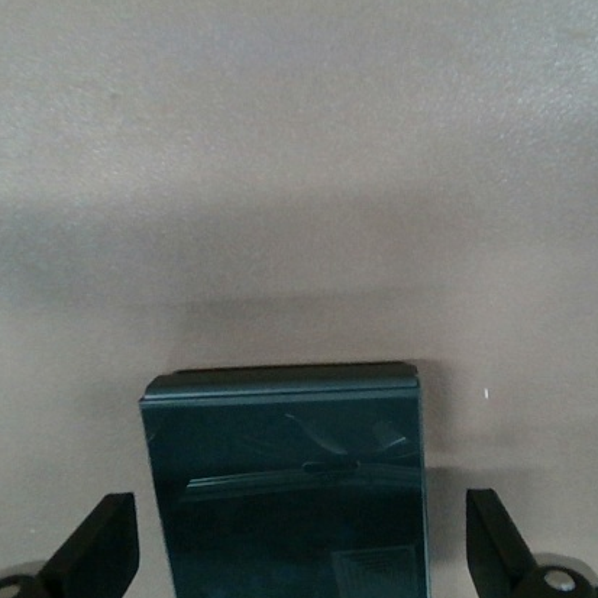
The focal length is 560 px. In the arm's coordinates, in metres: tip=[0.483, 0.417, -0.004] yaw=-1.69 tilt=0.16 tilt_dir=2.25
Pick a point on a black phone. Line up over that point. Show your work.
Black phone: at (287, 504)
Spot straight below the gripper: (302, 501)
Offset right in the image ≈ 0.000 m
Offset up in the image ≈ 0.011 m
Image right, in the arm's axes = (cos(yaw), sin(yaw)) = (cos(-1.69), sin(-1.69)) = (-0.119, -0.993)
Image up, in the arm's axes = (-sin(yaw), cos(yaw)) = (0.993, -0.119)
Move = offset right · image right + offset up · image up = 0.000 · (-0.119, -0.993) + 0.011 · (0.993, -0.119) = (0.011, -0.001) m
Target = tip + move = (0.483, 0.417) + (0.011, -0.001) = (0.494, 0.416) m
Distance to move = √(0.011² + (-0.001)²) = 0.011 m
Lined up to begin with (within 0.02 m)? 0.011 < 0.02, so yes
